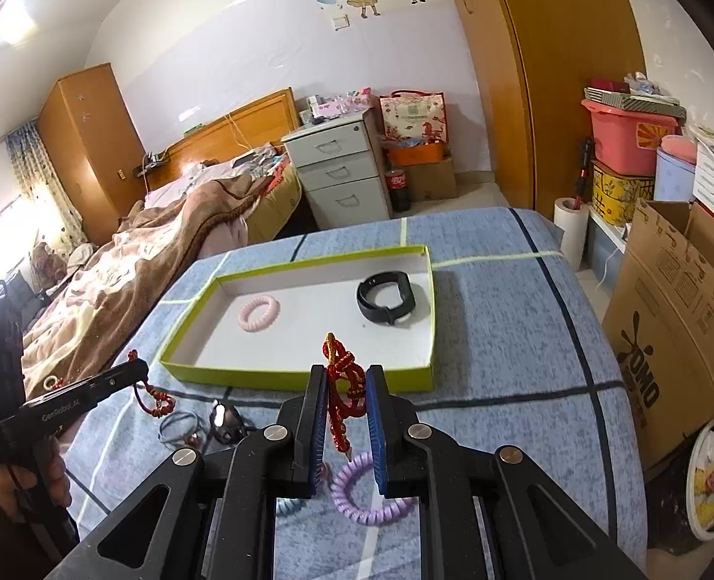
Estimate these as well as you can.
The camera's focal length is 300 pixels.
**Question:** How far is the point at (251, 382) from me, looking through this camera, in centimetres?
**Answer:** ~24.0 centimetres

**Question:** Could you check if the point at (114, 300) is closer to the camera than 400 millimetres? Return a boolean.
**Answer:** False

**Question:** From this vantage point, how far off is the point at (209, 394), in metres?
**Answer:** ~0.258 metres

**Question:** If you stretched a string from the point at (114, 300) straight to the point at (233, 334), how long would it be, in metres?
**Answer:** ~0.669 metres

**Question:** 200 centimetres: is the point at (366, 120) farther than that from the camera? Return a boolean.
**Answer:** False

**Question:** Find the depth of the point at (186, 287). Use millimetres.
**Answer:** ~456 millimetres

